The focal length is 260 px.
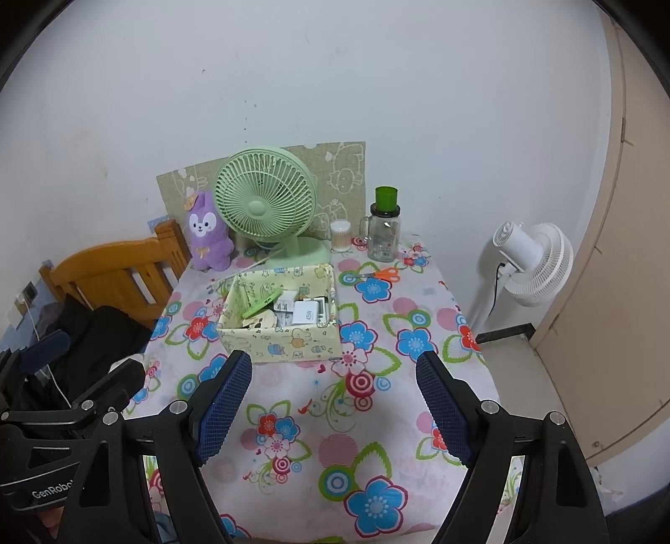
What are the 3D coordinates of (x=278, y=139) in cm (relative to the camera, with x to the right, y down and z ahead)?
(-13.6, -36.6, 55.8)

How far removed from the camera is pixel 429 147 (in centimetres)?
58.7

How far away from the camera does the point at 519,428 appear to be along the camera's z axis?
0.06 metres

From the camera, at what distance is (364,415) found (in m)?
0.36

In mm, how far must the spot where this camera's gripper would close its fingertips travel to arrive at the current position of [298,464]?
284

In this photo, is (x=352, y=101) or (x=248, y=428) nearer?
(x=248, y=428)

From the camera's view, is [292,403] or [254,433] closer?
[254,433]

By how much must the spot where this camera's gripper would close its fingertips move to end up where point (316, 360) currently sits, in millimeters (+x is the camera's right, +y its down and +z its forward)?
(-30, 94, 314)

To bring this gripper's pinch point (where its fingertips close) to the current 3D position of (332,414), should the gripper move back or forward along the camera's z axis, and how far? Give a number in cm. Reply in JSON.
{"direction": "forward", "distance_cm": 23.5}

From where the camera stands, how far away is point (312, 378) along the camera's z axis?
41.5cm

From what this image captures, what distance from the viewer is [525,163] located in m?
0.60

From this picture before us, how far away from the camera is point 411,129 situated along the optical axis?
55.5cm

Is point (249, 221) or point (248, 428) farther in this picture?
point (249, 221)

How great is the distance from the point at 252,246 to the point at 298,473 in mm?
627

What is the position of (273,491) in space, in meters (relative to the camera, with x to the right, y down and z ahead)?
(-0.084, 0.287, 0.269)

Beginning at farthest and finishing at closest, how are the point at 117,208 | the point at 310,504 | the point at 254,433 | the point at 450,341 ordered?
1. the point at 117,208
2. the point at 450,341
3. the point at 254,433
4. the point at 310,504

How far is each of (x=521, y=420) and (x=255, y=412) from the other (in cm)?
39.2

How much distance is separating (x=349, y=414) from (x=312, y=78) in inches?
27.50

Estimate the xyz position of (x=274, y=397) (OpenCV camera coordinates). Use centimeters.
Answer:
(-9.6, 18.3, 39.0)

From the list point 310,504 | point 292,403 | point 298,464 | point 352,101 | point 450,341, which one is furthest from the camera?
point 352,101

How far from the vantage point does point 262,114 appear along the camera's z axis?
1.671 feet

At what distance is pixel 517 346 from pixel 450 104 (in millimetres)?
1316

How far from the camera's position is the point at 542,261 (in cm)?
58.2

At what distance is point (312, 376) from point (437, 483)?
10.67 inches

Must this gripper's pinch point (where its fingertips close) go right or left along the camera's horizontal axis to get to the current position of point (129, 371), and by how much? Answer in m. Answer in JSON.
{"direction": "left", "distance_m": 0.108}

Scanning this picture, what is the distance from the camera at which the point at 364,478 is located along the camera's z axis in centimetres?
28.2

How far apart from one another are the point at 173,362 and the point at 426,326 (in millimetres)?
518
